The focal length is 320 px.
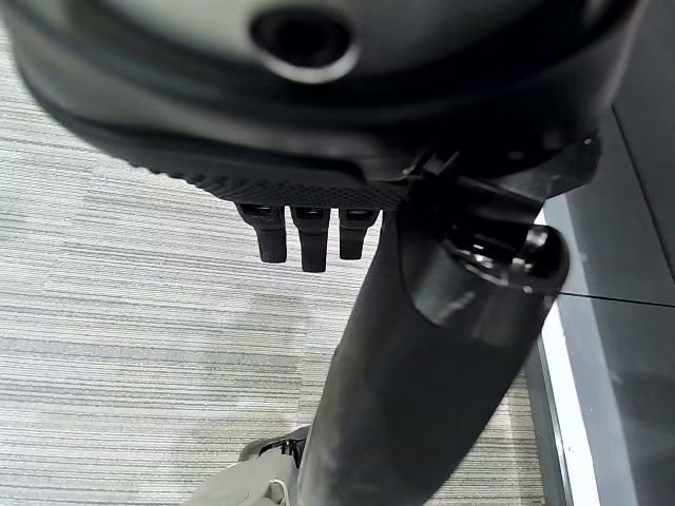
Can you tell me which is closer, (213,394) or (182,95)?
(182,95)

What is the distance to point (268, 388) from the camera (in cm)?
55.2

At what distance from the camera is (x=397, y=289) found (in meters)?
0.07

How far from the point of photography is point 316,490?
11.3cm

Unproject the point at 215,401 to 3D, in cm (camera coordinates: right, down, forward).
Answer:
(-22.9, 22.7, 53.5)

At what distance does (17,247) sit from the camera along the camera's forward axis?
54.1cm

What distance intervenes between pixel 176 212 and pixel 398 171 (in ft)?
2.15

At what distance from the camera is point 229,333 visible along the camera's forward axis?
56.1 centimetres

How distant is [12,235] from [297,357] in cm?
53.6

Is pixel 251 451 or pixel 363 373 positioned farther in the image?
pixel 251 451

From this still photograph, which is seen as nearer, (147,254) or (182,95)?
(182,95)

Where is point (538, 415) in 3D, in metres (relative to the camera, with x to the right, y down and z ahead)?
(0.379, 0.307, 0.653)

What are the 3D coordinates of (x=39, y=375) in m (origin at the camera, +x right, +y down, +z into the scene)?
(-0.499, 0.176, 0.504)

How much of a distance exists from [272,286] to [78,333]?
31.8 cm

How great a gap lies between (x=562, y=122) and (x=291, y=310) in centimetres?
57.2

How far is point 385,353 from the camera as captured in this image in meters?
0.08

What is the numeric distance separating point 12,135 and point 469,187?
888 millimetres

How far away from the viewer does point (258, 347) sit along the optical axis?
0.57 m

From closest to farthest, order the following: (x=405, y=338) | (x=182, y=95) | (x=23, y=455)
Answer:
(x=182, y=95) < (x=405, y=338) < (x=23, y=455)

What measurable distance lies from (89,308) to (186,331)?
161 millimetres

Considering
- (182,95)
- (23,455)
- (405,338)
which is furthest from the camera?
(23,455)

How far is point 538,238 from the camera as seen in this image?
0.205ft

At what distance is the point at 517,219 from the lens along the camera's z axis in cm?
6.6
